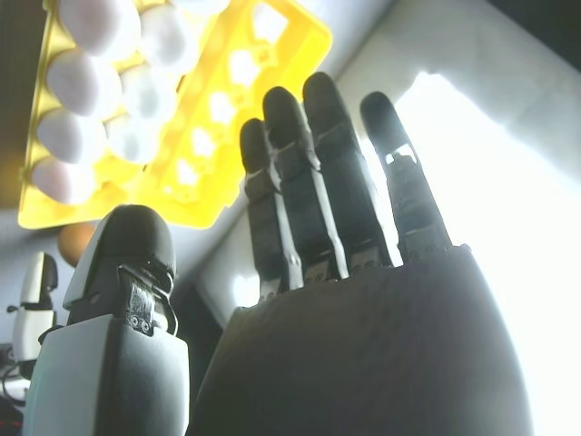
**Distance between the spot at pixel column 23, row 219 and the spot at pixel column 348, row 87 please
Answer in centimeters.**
52.5 centimeters or so.

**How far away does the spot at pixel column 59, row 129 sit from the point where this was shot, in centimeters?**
It's 16.4 centimeters away.

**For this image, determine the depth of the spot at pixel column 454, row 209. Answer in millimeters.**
It's roughly 527 millimeters from the lens.

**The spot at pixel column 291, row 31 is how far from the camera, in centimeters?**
25.5 centimeters from the camera.

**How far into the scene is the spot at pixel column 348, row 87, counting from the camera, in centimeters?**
The camera is 56.2 centimeters from the spot at pixel column 348, row 87.

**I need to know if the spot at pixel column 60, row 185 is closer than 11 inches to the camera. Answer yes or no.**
Yes.

